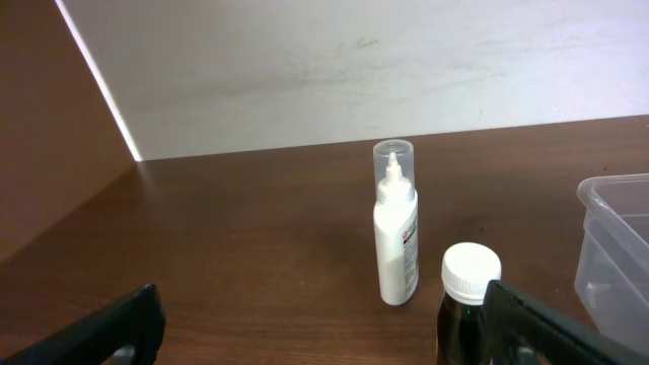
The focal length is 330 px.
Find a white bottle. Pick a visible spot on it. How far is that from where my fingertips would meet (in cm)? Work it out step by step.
Where the fingertips would meet: pixel (321, 299), depth ≈ 9.5 cm
White bottle: pixel (395, 238), depth ≈ 25.1 cm
Ahead = object depth - fingertip depth = 25.1 - 9.5 = 15.6 cm
Right of the fingertips ≈ 5.5 cm
Down from the fingertips ≈ 0.9 cm
Total distance = sqrt(ahead^2 + right^2 + down^2) = sqrt(15.6^2 + 5.5^2 + 0.9^2) = 16.6 cm
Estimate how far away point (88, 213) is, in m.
0.564
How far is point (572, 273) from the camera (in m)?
0.293
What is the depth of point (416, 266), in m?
0.282
